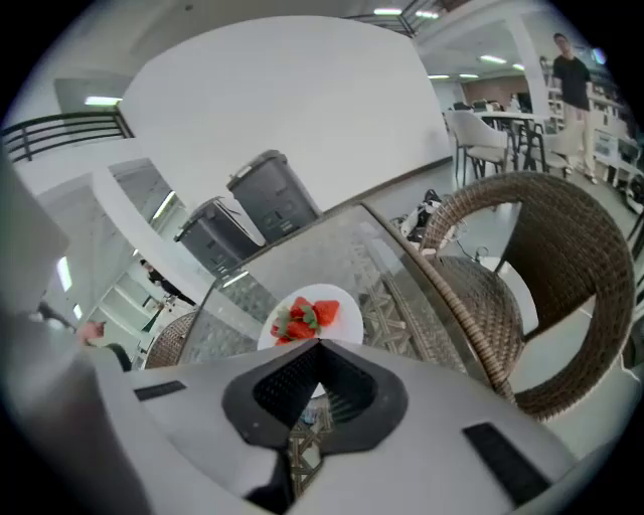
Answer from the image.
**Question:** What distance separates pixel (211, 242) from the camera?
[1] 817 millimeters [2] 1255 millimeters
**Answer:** 2

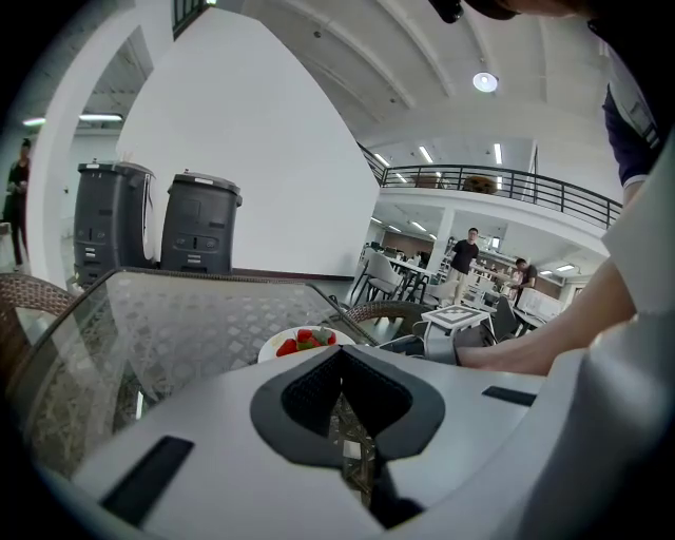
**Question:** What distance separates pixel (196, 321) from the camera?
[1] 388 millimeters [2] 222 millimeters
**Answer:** 2

